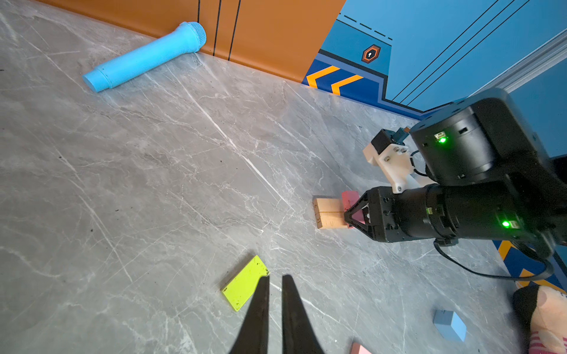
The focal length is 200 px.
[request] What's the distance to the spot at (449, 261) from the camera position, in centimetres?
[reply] 44.4 centimetres.
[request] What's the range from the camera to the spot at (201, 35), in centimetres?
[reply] 40.4 centimetres.
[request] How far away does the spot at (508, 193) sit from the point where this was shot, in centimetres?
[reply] 16.6 centimetres.
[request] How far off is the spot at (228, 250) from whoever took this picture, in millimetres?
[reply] 281 millimetres.
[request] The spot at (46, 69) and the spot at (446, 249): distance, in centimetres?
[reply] 81.3 centimetres.
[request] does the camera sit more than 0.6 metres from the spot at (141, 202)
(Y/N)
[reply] N.
